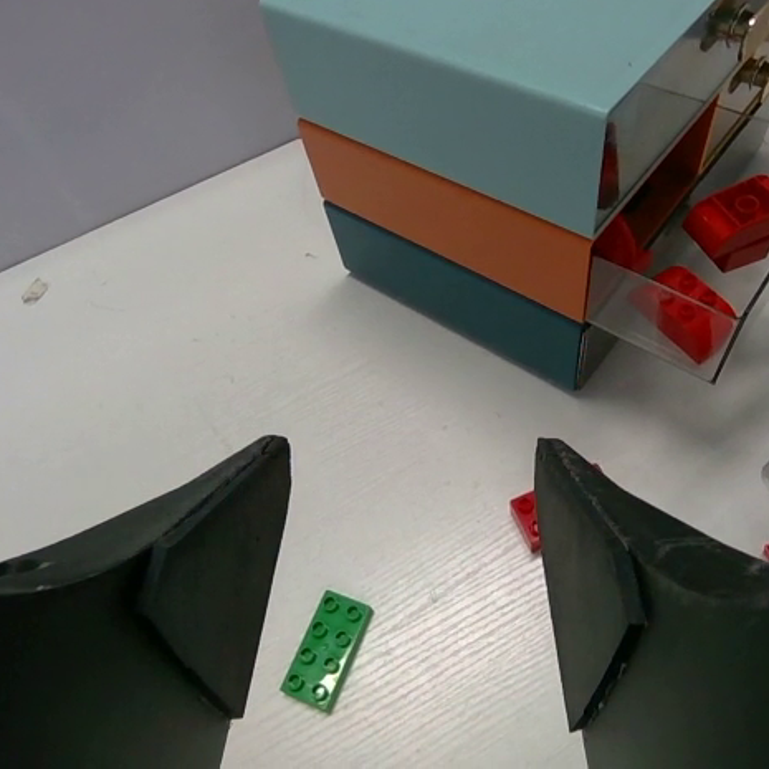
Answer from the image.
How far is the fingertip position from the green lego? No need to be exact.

289 millimetres

